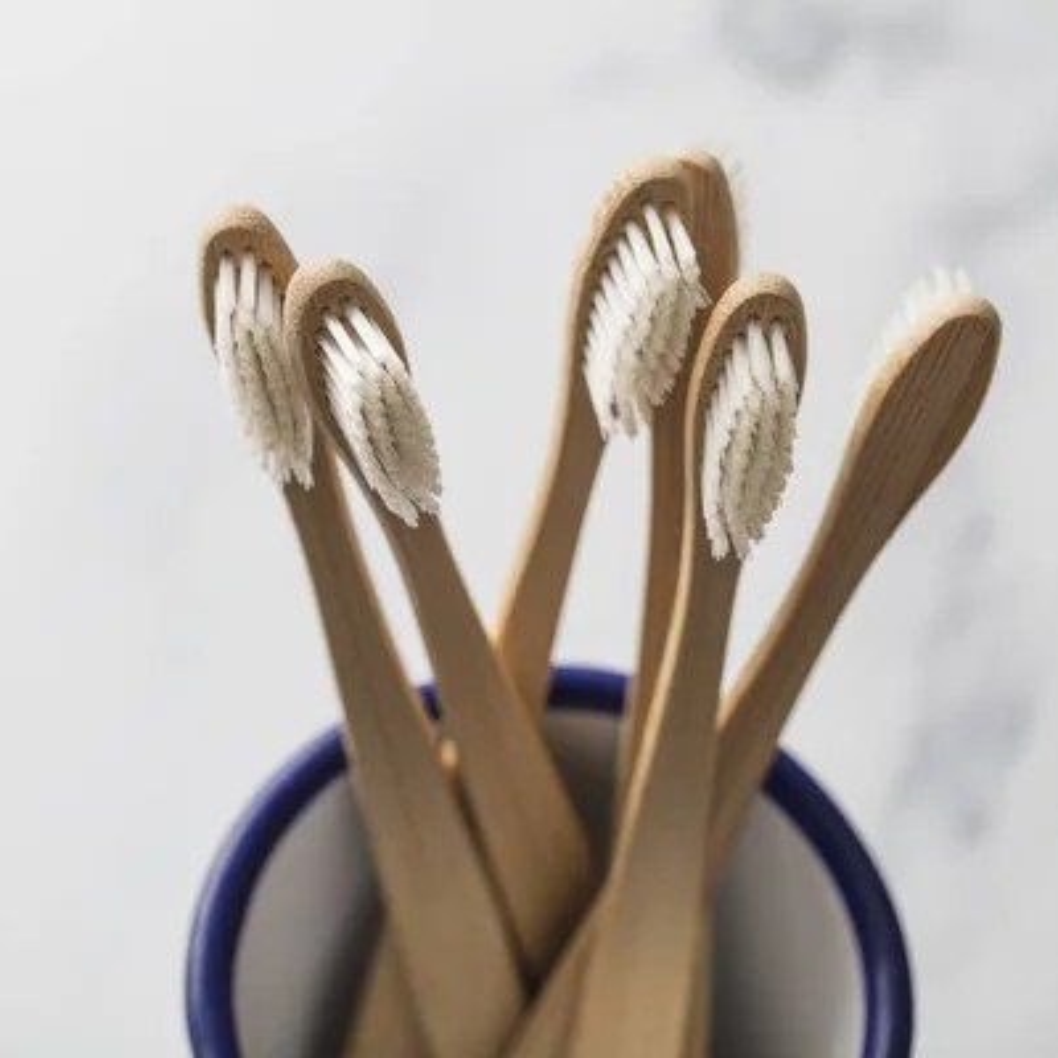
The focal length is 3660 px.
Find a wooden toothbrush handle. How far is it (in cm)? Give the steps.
Position in the image: (548, 543)
Opposite edges: (519, 696), (577, 358)
Size in pixels = sqrt((577 - 519)^2 + (696 - 358)^2) = 343 px
True size ≈ 4.6 cm
Distance = focal length * true size / size in pixels = 3660 * 4.6 / 343 = 49.1 cm
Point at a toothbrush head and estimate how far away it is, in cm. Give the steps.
Position in the image: (747, 408)
Opposite edges: (728, 556), (763, 273)
Size in pixels = sqrt((763 - 728)^2 + (556 - 273)^2) = 285 px
True size ≈ 3.3 cm
Distance = focal length * true size / size in pixels = 3660 * 3.3 / 285 = 42.4 cm
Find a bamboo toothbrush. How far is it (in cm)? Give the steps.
Position in the image: (445, 604)
Opposite edges: (318, 265), (562, 942)
Size in pixels = sqrt((562 - 318)^2 + (942 - 265)^2) = 720 px
True size ≈ 9.2 cm
Distance = focal length * true size / size in pixels = 3660 * 9.2 / 720 = 46.8 cm
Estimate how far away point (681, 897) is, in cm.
47.9
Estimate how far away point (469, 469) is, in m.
0.61
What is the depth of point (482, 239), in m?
0.63
